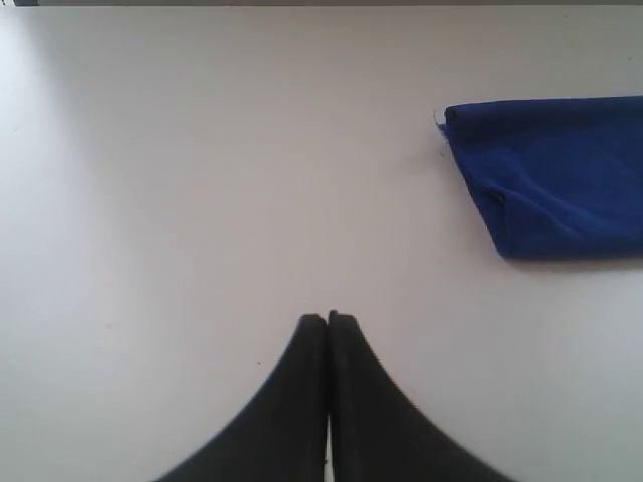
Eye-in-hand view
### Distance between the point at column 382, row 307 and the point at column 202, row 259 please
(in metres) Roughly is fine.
0.12

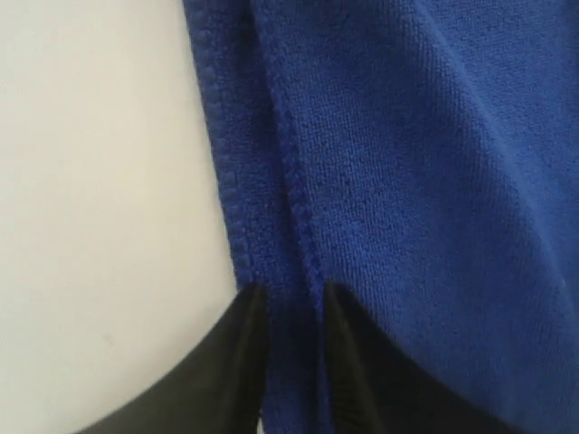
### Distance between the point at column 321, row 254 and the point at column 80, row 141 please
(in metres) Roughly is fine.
0.07

